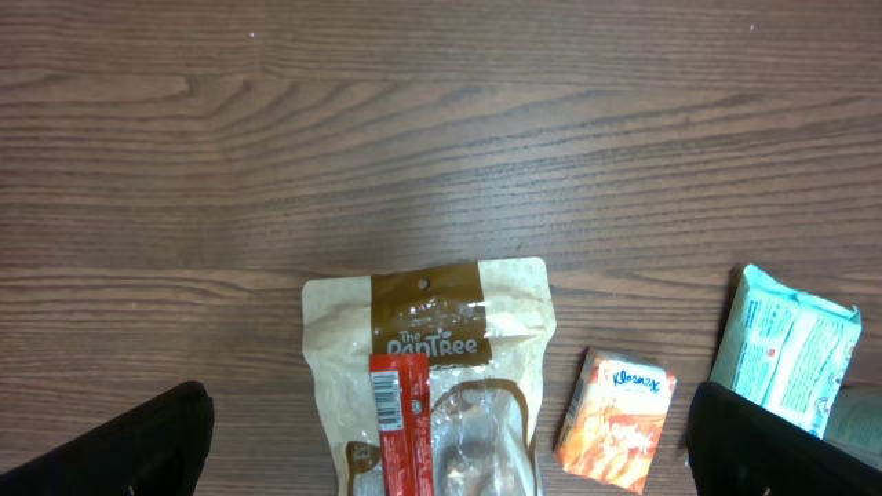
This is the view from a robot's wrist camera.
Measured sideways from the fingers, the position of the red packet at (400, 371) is 23 mm to the left.
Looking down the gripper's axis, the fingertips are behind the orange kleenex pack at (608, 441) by 117 mm.
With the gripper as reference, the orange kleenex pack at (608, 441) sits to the right.
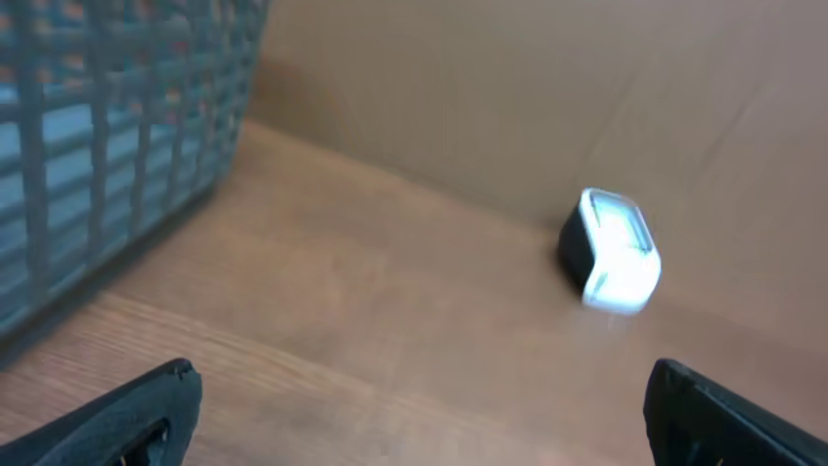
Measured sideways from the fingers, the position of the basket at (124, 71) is 144 mm to the left.
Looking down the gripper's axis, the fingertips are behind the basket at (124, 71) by 149 mm.
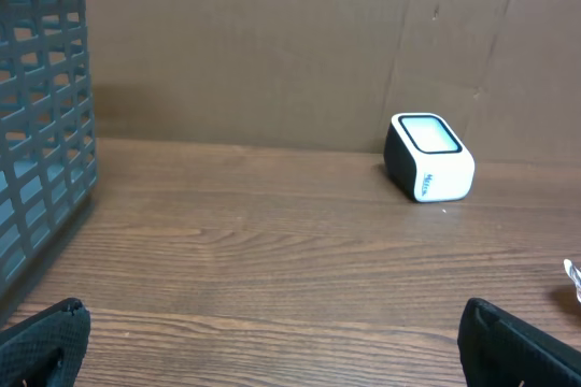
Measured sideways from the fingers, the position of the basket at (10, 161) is 184 mm to the left.
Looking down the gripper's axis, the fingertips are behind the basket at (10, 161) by 161 mm.
